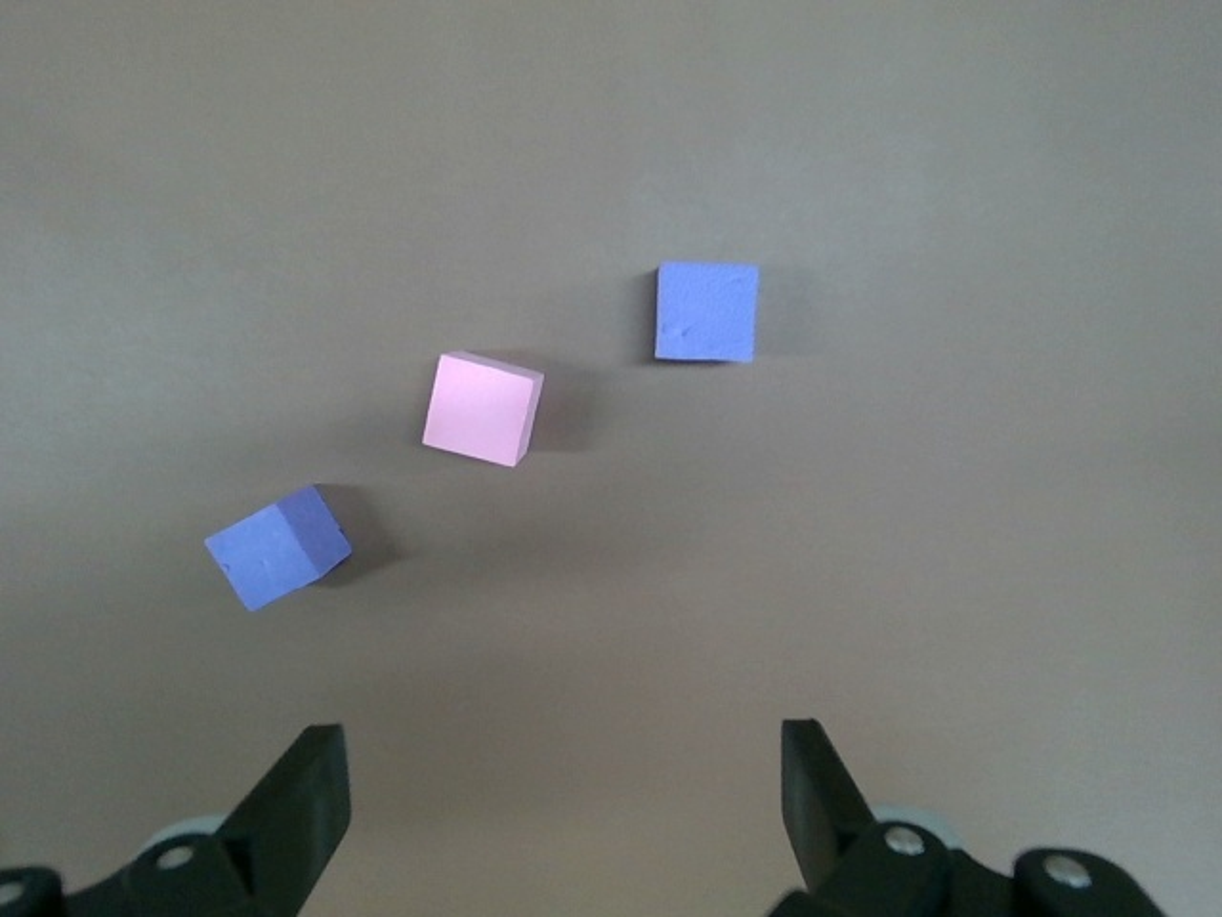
Question: In image pixel coordinates, with x growing rightward, does the pink block located at 485,400 have a smaller x value than the purple cube located at 287,545?
Answer: No.

Question: If the purple cube located at 287,545 gets towed away from the middle of the image, which side goes first, left or right?
Answer: Left.

Question: If rows were numbered upward starting from the bottom edge, which of the purple cube located at 287,545 or the pink block located at 485,400 would be in a lower-numbered row?
Answer: The purple cube.

